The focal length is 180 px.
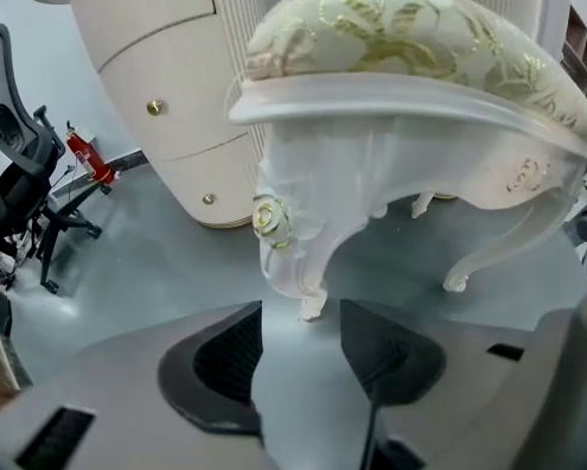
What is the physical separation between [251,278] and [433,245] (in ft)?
1.593

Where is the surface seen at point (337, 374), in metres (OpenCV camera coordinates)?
(0.088, 0.293, 0.322)

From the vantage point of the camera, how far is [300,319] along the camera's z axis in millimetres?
387

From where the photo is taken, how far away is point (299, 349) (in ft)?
1.178

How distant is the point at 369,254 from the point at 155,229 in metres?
0.734

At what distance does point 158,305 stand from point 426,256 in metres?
0.758

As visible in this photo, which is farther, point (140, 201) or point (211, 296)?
point (140, 201)

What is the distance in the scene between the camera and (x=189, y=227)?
0.563m

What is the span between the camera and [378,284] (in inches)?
15.24

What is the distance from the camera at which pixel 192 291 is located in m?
0.461

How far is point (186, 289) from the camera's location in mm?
466

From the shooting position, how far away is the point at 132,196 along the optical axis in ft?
2.415

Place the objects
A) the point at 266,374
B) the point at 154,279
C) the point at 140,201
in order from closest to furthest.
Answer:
the point at 266,374 → the point at 154,279 → the point at 140,201

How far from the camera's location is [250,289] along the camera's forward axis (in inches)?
17.30

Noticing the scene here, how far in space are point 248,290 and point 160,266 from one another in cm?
33.2

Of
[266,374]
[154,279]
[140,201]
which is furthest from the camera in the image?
[140,201]

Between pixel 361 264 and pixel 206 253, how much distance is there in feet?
1.406

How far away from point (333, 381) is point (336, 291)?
0.195 meters

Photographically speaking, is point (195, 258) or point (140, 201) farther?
point (140, 201)

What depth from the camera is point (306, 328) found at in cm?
37.6

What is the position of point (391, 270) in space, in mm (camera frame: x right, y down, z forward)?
(234, 88, 395)

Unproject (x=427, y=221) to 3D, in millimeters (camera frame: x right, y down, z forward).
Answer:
(380, -32, 435)
